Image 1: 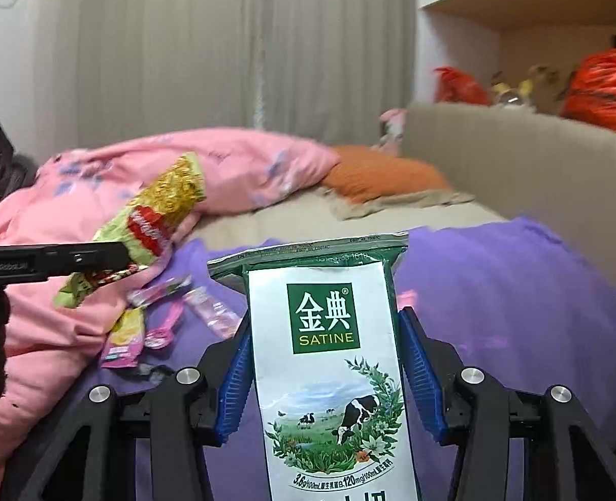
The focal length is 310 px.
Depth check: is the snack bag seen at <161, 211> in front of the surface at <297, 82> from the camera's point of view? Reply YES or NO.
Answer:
YES.
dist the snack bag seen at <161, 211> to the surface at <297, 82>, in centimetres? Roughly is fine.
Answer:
204
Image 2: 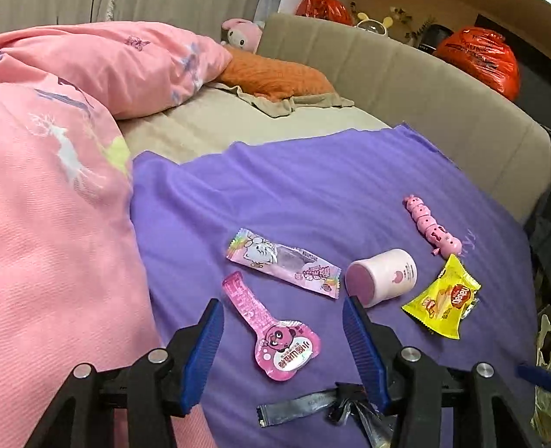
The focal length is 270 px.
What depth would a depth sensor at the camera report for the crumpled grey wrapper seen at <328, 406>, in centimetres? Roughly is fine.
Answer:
16
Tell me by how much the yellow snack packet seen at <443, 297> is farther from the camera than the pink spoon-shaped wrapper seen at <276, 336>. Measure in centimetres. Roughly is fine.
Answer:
7
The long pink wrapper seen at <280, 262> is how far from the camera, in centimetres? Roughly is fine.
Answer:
25
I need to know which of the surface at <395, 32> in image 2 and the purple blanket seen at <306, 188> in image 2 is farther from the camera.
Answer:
surface at <395, 32> in image 2
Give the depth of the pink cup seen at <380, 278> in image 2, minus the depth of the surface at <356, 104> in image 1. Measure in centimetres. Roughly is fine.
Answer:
-181
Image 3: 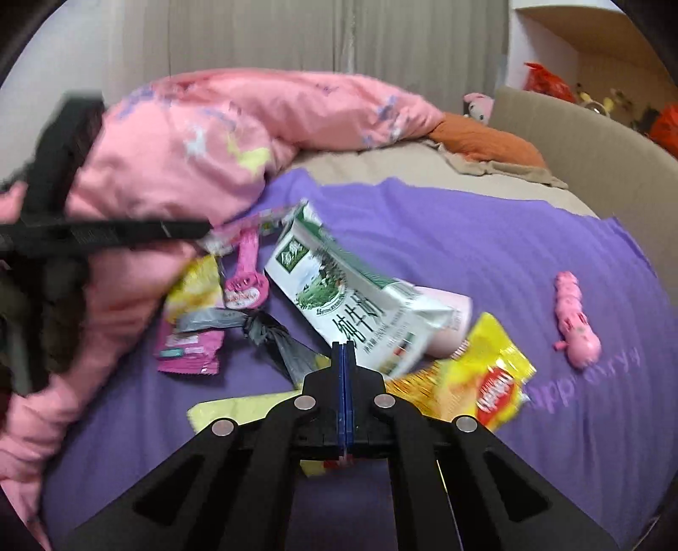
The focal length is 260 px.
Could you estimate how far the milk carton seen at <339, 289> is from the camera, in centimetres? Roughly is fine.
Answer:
18
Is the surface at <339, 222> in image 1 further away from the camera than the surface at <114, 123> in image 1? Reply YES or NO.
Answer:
NO.
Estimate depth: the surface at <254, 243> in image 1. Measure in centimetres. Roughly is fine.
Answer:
69
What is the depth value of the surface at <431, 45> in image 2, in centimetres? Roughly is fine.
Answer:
97
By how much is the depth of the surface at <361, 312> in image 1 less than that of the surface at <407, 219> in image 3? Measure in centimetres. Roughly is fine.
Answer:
22
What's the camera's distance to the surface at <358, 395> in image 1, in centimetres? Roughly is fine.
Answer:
10
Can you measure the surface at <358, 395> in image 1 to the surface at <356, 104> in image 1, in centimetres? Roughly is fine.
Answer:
226
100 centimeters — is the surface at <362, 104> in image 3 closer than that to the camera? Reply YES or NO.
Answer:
YES.
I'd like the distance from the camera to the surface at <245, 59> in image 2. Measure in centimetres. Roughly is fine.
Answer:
76
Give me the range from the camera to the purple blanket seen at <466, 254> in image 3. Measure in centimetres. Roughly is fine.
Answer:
28
